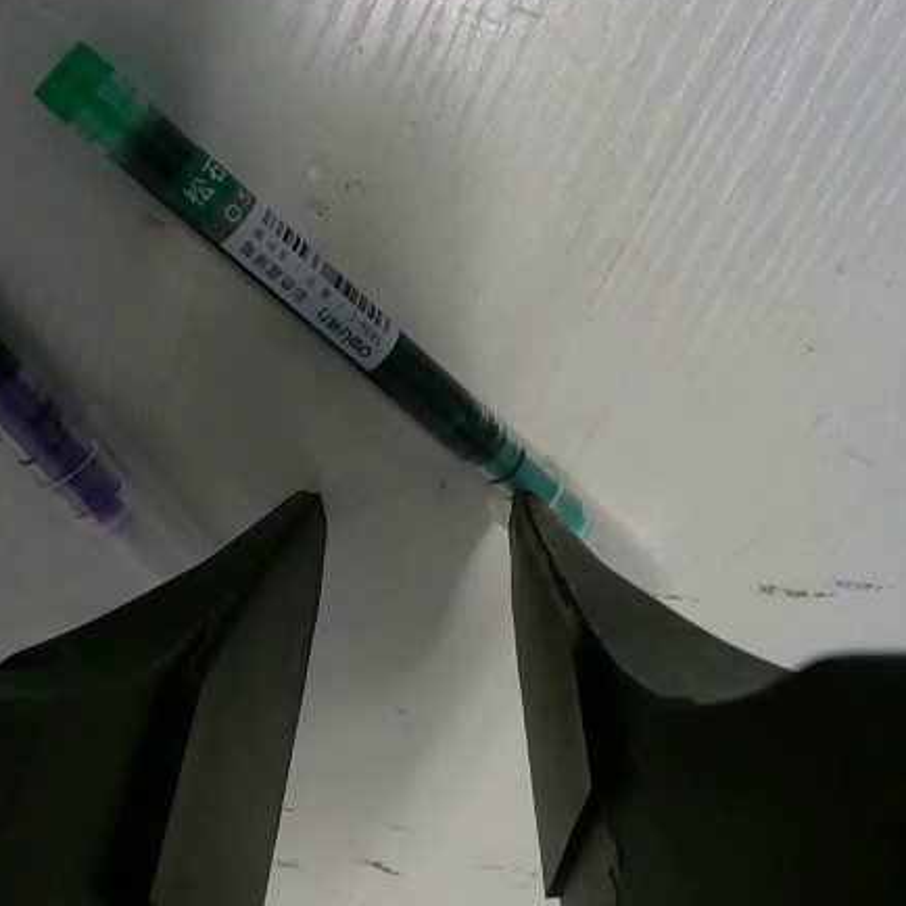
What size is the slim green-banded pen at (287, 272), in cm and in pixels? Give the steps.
Real size ≈ 12.3 cm
Opposite edges: (56, 66), (584, 537)
Size in pixels = √((584 − 56)² + (537 − 66)²) = 708 px
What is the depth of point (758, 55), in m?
0.125
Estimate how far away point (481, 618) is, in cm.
17.5
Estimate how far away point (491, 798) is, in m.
0.211
